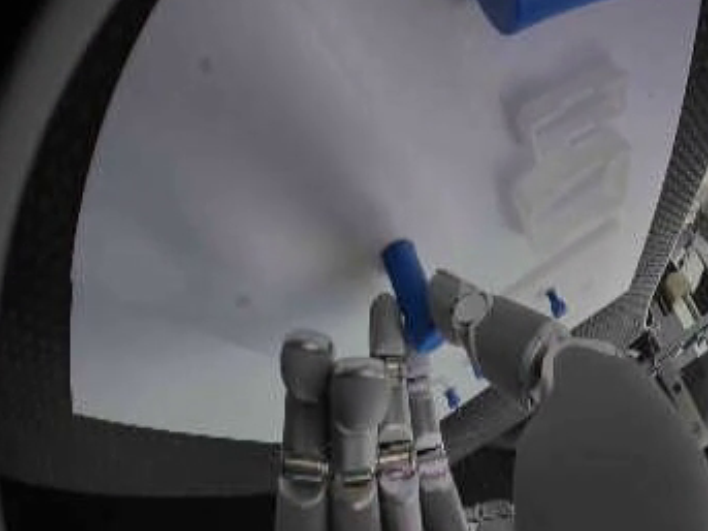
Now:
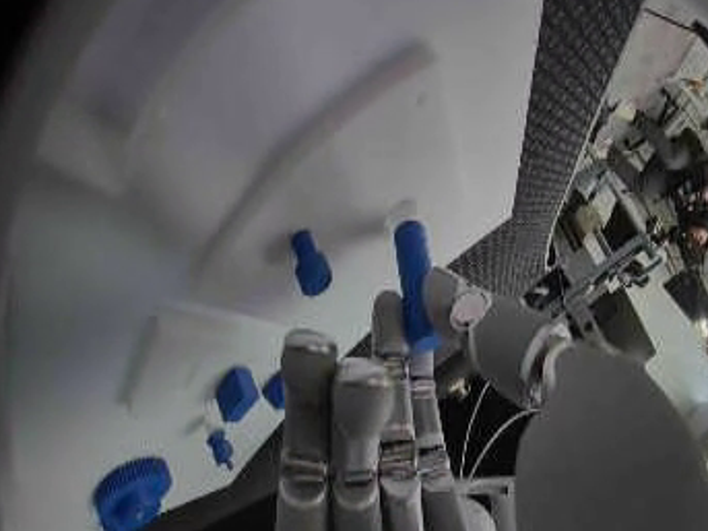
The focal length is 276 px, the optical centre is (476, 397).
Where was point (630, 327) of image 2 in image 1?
out of view
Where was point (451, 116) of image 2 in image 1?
[614, 242]
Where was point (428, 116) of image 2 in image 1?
[606, 243]
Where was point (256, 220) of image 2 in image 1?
[539, 277]
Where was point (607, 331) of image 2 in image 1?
[696, 394]
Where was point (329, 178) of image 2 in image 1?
[567, 267]
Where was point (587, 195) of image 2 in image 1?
[677, 262]
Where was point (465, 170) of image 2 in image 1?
[613, 265]
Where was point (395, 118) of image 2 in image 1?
[596, 245]
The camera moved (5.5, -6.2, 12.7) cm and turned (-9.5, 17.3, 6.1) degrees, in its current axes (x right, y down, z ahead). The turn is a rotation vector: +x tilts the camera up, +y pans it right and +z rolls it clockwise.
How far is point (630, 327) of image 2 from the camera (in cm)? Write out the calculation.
Same point in image 1: out of view, so can't triangulate
Estimated depth ≈ 116.9 cm
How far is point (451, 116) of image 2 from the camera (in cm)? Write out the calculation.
Same point in image 1: (614, 242)
Lens distortion: too large to triangulate
Estimated depth ≈ 9.6 cm
